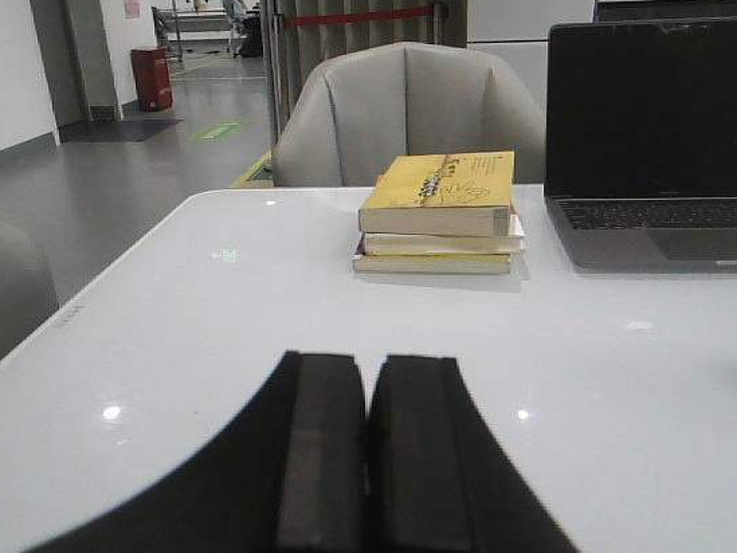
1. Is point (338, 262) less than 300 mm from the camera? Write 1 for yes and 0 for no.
0
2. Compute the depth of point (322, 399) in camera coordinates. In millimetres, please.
100 mm
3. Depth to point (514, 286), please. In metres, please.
0.610 m
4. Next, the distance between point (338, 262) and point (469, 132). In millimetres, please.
570 mm
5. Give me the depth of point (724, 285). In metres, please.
0.593 m
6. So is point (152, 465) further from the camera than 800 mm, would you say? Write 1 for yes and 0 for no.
0
